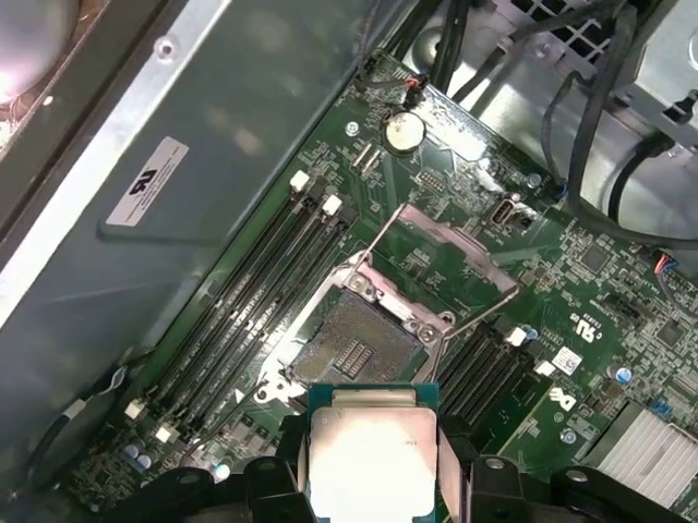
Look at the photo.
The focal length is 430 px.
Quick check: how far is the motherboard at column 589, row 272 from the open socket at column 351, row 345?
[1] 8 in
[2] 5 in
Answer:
[2] 5 in
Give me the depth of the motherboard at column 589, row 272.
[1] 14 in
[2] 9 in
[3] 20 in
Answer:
[2] 9 in
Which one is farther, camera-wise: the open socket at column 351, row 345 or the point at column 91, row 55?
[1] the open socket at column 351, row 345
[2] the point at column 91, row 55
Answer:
[1] the open socket at column 351, row 345
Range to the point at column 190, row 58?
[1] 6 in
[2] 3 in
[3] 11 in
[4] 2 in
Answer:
[2] 3 in
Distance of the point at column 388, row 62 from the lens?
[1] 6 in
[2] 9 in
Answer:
[2] 9 in
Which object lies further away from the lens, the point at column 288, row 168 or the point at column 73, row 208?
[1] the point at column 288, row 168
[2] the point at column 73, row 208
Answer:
[1] the point at column 288, row 168
